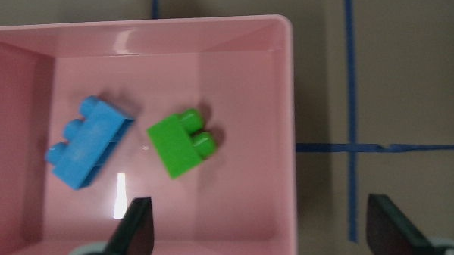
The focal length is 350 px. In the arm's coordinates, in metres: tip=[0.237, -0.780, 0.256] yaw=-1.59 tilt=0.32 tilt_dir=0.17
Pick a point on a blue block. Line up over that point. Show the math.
Blue block: pixel (95, 136)
Spot straight below the gripper: (257, 170)
Offset right in the image: about -0.180 m
Offset up in the image: about 0.042 m
Image right, in the arm's axes = (cos(yaw), sin(yaw)) = (cos(-1.59), sin(-1.59)) = (-0.019, -1.000)
Image up, in the arm's axes = (-sin(yaw), cos(yaw)) = (1.000, -0.019)
Move = offset right * image right + offset up * image up = -0.180 * (-0.019, -1.000) + 0.042 * (1.000, -0.019) = (0.045, 0.179) m
New position = tip + move = (0.237, -0.780) + (0.045, 0.179) = (0.282, -0.601) m
Distance to move = sqrt(0.045^2 + 0.179^2) = 0.185 m
Already lined up (within 0.02 m)? 0.185 >= 0.02, so no
